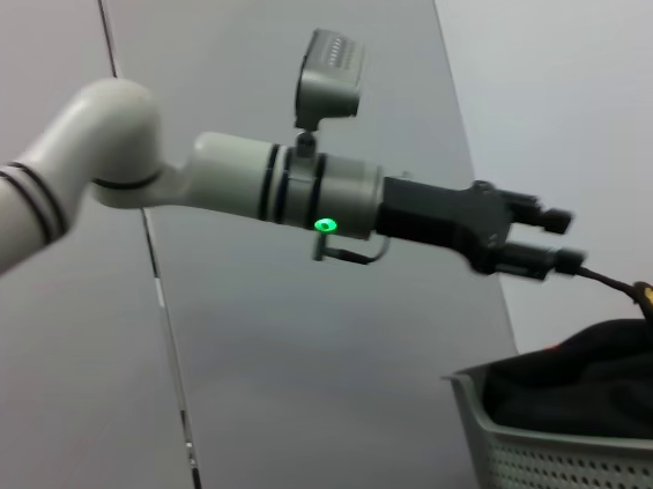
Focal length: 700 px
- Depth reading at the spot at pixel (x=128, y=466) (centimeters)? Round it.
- 60 cm from the camera.
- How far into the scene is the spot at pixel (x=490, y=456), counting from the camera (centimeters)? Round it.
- It's about 51 cm away.
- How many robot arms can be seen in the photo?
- One
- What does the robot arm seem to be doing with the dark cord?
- Moving it into or out of a container
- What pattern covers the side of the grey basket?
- Rows of small holes
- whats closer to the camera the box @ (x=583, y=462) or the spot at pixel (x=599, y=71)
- The nearer one is the box @ (x=583, y=462).
